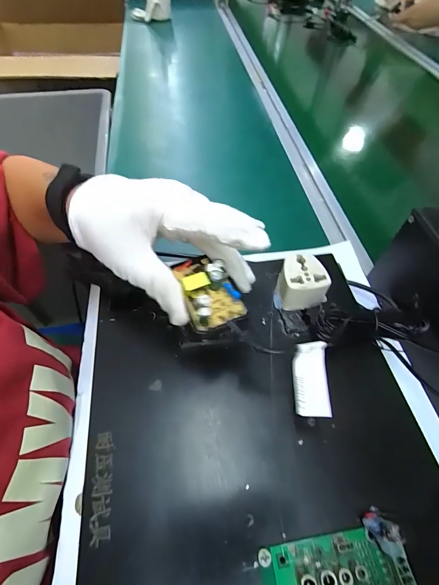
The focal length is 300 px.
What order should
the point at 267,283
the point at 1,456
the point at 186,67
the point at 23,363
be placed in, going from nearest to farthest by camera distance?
the point at 1,456, the point at 23,363, the point at 267,283, the point at 186,67

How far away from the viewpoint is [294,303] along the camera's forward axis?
25.7 centimetres

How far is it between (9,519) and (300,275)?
257 millimetres

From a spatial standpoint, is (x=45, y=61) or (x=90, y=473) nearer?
(x=90, y=473)

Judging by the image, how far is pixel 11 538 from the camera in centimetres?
18.4

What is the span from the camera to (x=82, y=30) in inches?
52.37

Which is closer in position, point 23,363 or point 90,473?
point 90,473

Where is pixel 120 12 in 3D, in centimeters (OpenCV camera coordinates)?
(-40.0, -113.4, 122.2)

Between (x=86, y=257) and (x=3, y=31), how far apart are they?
1.791 meters

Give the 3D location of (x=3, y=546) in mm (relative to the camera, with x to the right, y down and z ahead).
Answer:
(-128, 150, 178)

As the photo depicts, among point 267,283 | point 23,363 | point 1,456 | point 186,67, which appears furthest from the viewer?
point 186,67

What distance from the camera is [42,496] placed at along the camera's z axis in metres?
0.212

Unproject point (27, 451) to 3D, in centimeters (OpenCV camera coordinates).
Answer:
(-13.1, 10.8, 20.5)

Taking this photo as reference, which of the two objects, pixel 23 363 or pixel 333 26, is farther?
pixel 333 26

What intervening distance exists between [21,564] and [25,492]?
0.038 meters

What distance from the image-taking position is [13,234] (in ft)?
0.973

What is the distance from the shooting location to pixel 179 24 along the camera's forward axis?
3.106ft

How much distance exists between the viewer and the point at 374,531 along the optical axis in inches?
6.73

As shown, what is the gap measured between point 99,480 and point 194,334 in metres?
0.116

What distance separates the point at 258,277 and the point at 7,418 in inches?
8.73

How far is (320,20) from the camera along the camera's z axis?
1.035 m

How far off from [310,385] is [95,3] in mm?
1665

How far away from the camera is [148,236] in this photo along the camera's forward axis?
0.644ft
